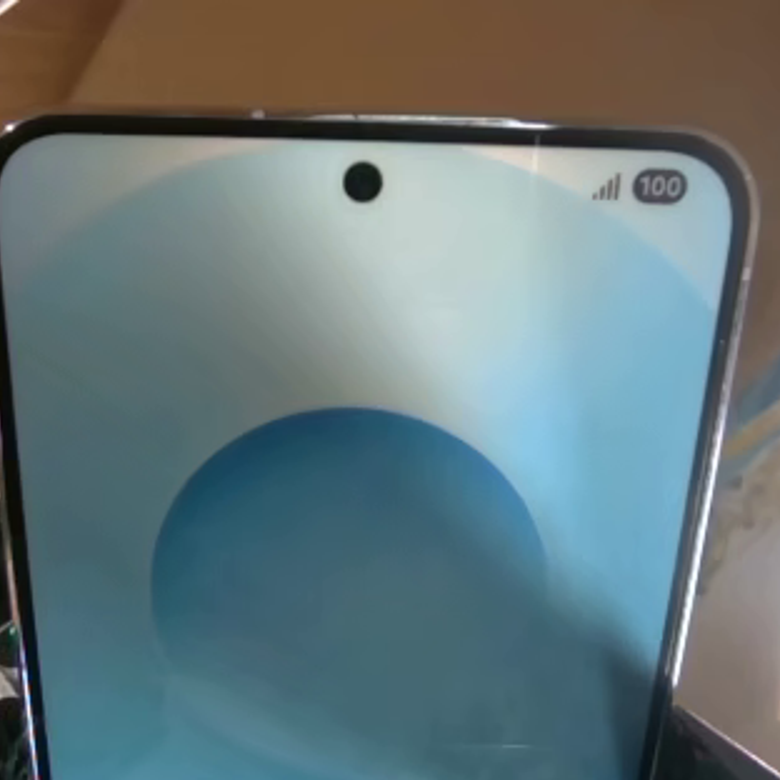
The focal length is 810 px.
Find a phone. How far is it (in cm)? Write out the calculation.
Location: (361, 333)
Opposite edges: (6, 507), (706, 507)
Apparent span = 706 - 6 = 700 px
Physical span ≈ 6.8 cm
Depth = focal length * physical span / apparent span = 810 * 6.8 / 700 = 7.9 cm
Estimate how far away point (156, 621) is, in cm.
8.3
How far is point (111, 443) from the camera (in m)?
0.077
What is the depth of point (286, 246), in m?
0.071
